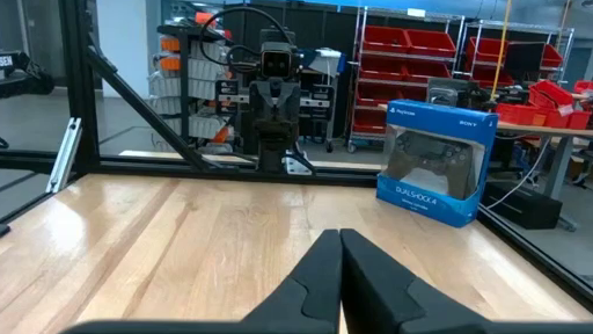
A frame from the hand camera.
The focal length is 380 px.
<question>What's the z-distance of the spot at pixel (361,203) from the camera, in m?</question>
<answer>0.661</answer>
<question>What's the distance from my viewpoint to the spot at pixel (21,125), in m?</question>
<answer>3.398</answer>
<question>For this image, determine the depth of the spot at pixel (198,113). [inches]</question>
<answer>97.3</answer>
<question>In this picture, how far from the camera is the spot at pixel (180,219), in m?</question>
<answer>0.548</answer>
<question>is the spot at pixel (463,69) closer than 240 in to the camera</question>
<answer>Yes</answer>
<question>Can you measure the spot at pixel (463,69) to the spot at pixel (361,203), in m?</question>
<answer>3.539</answer>
